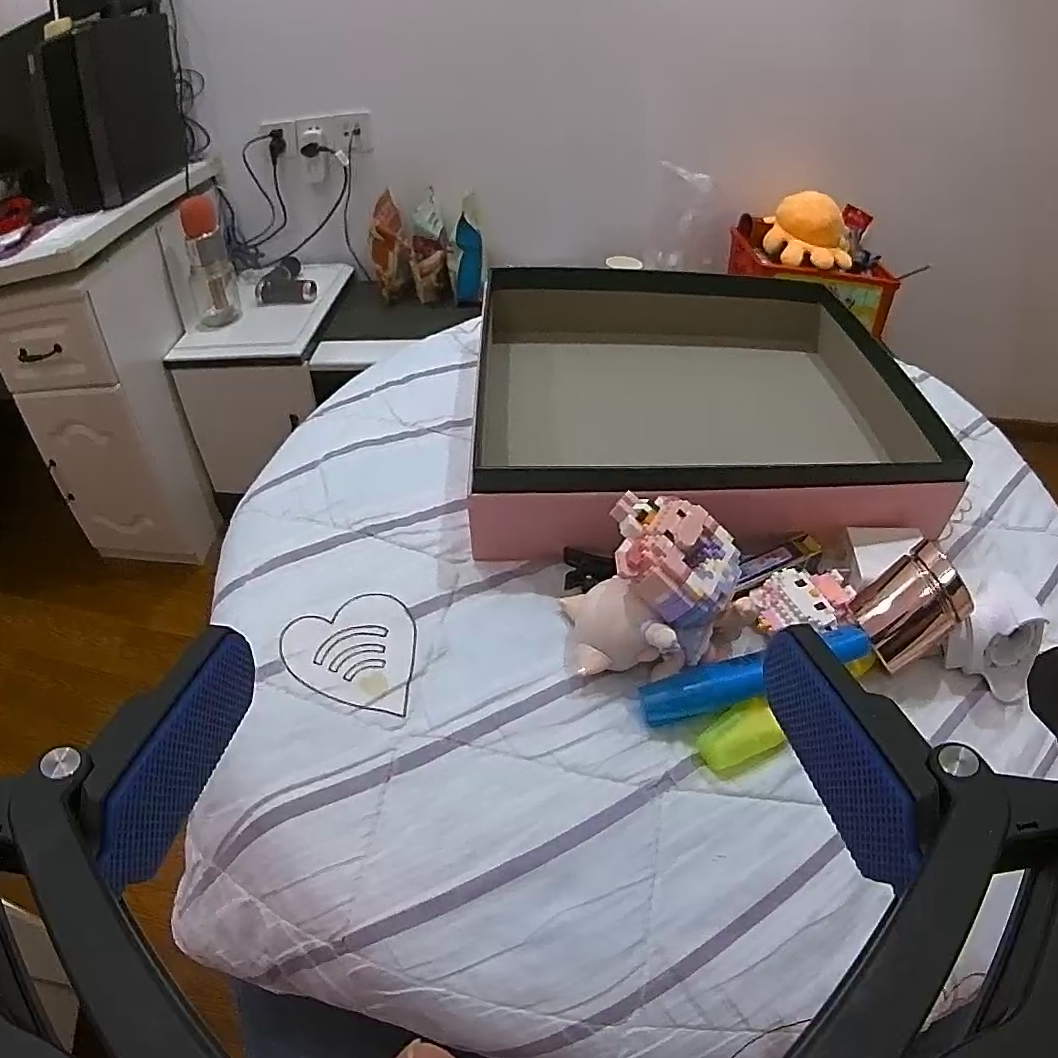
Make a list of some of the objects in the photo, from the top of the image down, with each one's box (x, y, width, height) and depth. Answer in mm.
- black computer tower: [30, 14, 156, 201], 819 mm
- orange octopus plush: [762, 190, 90, 80], 1033 mm
- pink box: [469, 268, 501, 292], 411 mm
- pink building block figure: [612, 492, 129, 172], 237 mm
- rose gold metallic cup: [851, 540, 122, 133], 225 mm
- white cloth: [945, 567, 104, 135], 210 mm
- pink building block figure: [748, 569, 89, 65], 259 mm
- blue cylindrical case: [638, 626, 233, 102], 227 mm

